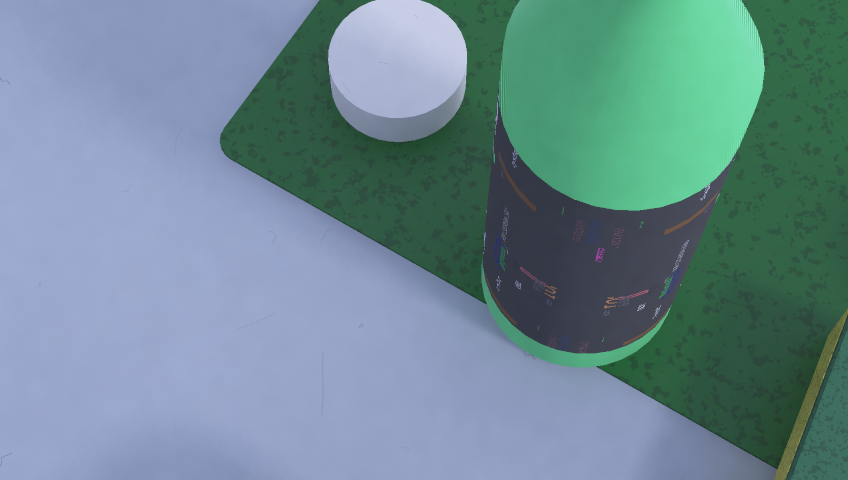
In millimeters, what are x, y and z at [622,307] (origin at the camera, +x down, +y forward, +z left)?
(21, 480, -63)

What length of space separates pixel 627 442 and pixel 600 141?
16.9cm

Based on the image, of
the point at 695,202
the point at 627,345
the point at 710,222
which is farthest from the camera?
the point at 710,222

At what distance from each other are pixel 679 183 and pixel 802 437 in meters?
0.127

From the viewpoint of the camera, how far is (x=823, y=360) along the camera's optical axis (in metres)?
0.517

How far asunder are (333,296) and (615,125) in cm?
18.8

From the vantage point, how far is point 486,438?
524 mm

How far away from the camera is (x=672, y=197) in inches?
16.02

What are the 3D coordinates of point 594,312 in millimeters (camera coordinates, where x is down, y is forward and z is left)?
(23, 482, -54)

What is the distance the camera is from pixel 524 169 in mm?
419

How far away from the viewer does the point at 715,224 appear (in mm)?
554

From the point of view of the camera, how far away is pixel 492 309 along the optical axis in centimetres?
53.5

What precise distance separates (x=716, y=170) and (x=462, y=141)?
17.3 cm

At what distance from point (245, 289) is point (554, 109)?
192 millimetres

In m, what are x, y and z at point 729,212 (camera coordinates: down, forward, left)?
(-0.010, 0.556, -0.112)

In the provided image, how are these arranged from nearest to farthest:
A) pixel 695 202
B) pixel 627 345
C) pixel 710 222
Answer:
1. pixel 695 202
2. pixel 627 345
3. pixel 710 222

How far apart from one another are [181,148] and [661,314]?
0.188 meters

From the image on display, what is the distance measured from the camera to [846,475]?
47.8 centimetres

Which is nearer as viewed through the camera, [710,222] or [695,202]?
[695,202]

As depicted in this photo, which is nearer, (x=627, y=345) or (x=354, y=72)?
(x=627, y=345)

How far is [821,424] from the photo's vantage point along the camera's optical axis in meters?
0.484

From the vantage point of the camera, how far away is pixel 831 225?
554 mm
